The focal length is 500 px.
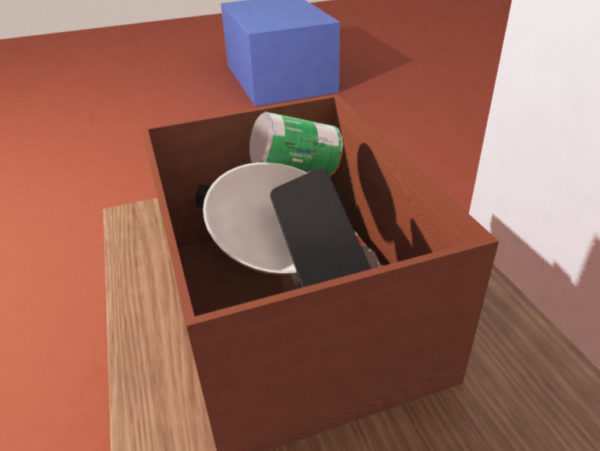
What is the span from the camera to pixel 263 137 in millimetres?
646

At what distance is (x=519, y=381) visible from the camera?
61.2 centimetres

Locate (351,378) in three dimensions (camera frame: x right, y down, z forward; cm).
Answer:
(5.3, 15.9, 52.7)

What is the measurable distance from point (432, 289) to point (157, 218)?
1.919 feet

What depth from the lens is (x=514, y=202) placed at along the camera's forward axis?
1.119m

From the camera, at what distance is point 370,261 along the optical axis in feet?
1.974

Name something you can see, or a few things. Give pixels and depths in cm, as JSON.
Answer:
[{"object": "phone", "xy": [317, 229], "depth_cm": 56.4}, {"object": "can", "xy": [295, 143], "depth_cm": 64.6}]

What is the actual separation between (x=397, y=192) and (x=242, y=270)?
0.281 meters

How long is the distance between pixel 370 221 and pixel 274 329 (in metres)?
0.348

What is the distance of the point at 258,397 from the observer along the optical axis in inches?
19.40

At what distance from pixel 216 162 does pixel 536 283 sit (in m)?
0.761

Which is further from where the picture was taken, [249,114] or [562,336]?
[249,114]

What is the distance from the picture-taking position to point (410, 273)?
0.465 meters

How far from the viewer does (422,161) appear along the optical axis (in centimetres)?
230.9

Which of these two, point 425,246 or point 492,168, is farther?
point 492,168

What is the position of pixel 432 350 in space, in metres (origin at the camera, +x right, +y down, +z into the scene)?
(0.144, 0.136, 0.550)

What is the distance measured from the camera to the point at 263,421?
518 mm

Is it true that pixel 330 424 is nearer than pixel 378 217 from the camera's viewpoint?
Yes
